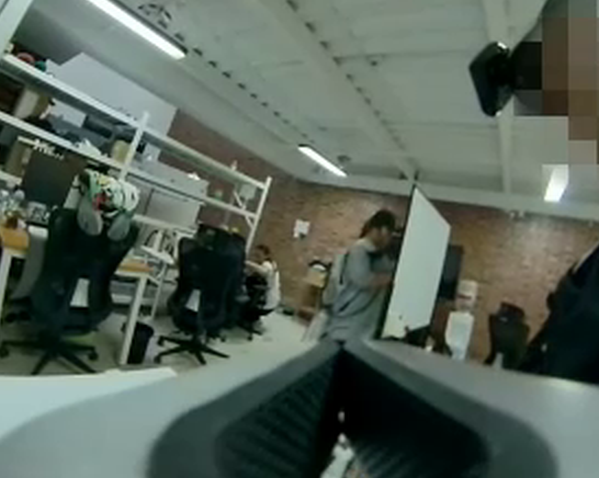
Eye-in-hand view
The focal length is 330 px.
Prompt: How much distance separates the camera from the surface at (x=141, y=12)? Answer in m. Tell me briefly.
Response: The surface at (x=141, y=12) appears at a camera distance of 2.513 m.

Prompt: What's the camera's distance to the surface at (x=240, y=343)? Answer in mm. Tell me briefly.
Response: The camera sees the surface at (x=240, y=343) at a depth of 3399 mm.

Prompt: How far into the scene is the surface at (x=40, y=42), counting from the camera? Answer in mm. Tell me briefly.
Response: Looking through the camera, the surface at (x=40, y=42) is about 2660 mm away.

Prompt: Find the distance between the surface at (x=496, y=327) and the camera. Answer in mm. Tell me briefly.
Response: The surface at (x=496, y=327) is at a depth of 2899 mm.

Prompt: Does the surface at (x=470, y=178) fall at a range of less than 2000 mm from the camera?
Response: no

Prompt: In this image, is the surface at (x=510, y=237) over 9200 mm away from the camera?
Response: no

